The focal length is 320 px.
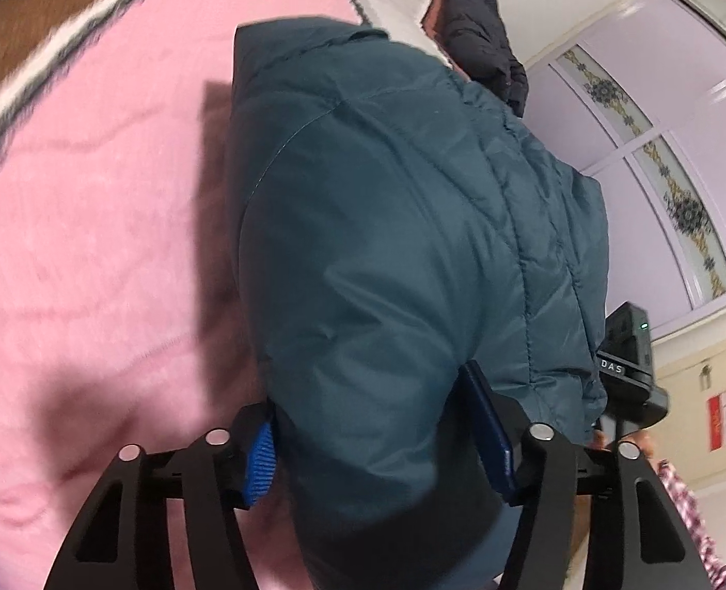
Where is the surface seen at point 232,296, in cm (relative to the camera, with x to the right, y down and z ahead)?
(-7.1, 0.1, 16.2)

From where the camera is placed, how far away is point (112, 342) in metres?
0.115

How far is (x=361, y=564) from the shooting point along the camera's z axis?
0.243ft

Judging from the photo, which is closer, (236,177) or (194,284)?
(236,177)

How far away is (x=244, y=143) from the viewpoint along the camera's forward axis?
0.368 ft

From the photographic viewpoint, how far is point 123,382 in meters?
0.113

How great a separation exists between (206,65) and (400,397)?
11.55 inches

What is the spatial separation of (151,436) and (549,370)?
0.583ft

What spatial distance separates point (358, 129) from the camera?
0.316 feet

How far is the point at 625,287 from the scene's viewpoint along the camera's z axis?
1.062 metres

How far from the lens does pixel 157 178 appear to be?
6.00 inches

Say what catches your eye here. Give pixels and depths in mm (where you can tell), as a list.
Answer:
- puffy teal jacket [407, 245]
- black jacket [479, 28]: 703 mm
- pink blanket [96, 214]

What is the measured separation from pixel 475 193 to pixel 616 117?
176.3 cm

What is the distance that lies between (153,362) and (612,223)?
1629 mm

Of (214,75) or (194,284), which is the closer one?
(194,284)

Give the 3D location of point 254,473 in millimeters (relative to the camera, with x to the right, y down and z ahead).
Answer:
(-27, 44, 67)

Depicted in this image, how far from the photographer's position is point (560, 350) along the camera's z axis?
11.6 centimetres

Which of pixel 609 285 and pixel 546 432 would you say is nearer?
pixel 546 432
